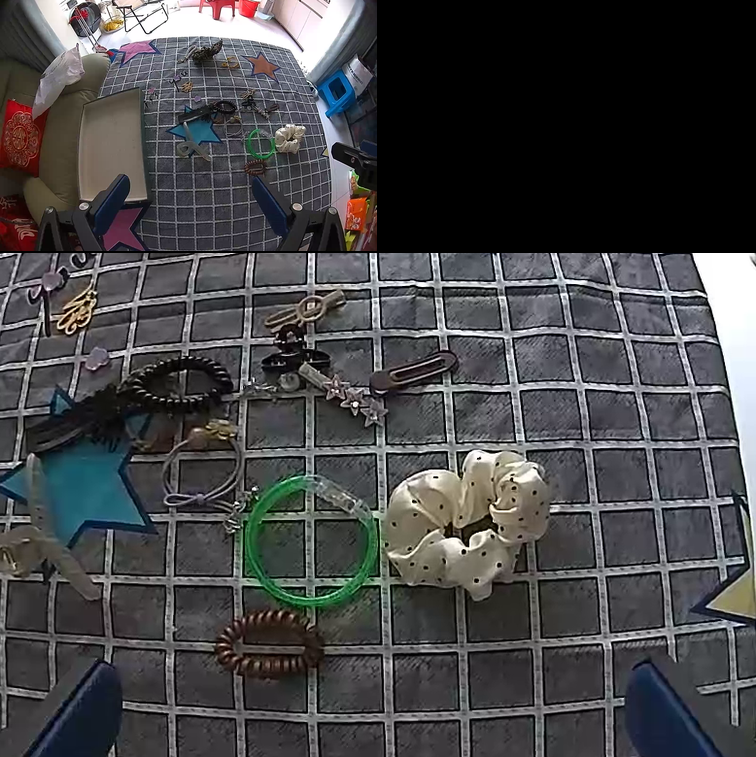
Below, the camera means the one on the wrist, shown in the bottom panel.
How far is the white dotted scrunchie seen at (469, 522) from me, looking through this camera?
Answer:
Approximately 13.0 inches.
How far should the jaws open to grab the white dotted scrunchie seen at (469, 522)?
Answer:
Approximately 3.4 inches.
